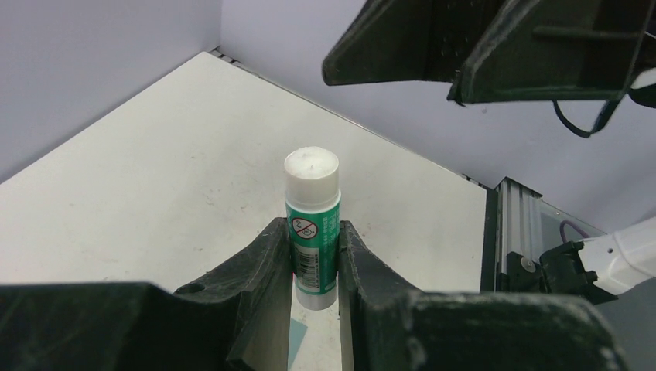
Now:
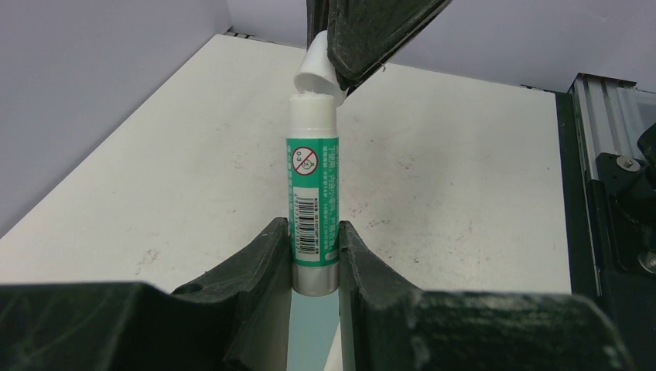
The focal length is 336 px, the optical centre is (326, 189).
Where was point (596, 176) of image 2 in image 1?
[504, 270]
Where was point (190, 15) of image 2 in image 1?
[184, 30]
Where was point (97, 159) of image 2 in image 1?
[54, 162]
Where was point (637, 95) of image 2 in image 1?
[541, 205]
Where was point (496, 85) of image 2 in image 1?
[444, 171]
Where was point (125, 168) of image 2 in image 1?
[88, 180]
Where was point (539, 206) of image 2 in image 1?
[461, 290]
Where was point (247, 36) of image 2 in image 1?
[232, 61]
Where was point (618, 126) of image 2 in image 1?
[526, 229]
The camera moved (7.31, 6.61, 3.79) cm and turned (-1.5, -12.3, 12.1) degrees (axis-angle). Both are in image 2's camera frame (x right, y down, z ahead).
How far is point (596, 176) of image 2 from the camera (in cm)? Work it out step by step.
Same point in image 1: (504, 270)
Lens distortion: small
Corrected for the turn = (504, 270) rotated by (1.5, 12.3, -12.1) degrees = (624, 220)
Parallax in y = 220 - 176 = 44 px
Pixels from centre = 220 - 189 = 31 px
Depth = (focal length * move down - pixels from centre * move ahead) / parallax = (336 * 6.61 - 31 * 3.79) / 44 = (2220.96 - 117.49) / 44 = 2103.47 / 44 = 47.8 cm
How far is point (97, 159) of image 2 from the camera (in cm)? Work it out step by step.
Same point in image 1: (54, 162)
Lens distortion: small
Corrected for the turn = (54, 162) rotated by (1.5, 12.3, -12.1) degrees = (156, 200)
Parallax in x = 156 - 97 = 59 px
Pixels from centre = 156 - 326 = -170 px
Depth = (focal length * move right - pixels from centre * move ahead) / parallax = (336 * 7.31 - (-170) * 3.79) / 59 = (2456.16 - (-644.3)) / 59 = 3100.46 / 59 = 52.6 cm
